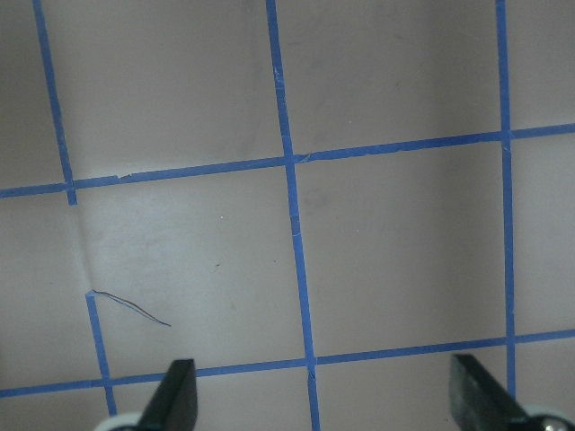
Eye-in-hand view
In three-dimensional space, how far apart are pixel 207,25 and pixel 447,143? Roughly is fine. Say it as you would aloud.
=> twenty-nine centimetres
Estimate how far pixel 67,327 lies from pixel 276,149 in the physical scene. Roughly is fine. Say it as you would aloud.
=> thirty-two centimetres
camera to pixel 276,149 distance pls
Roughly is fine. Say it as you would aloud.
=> forty-six centimetres
